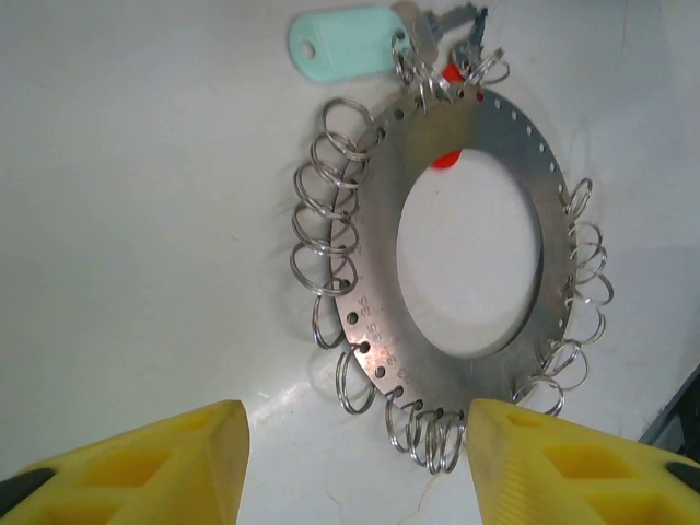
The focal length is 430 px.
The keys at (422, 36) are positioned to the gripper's right.
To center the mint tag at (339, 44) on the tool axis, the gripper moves 0.6 cm to the left and 7.6 cm up.
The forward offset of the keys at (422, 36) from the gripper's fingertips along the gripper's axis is 12.1 cm.
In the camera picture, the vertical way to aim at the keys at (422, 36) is up.
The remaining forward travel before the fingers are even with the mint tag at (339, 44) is 9.6 cm.
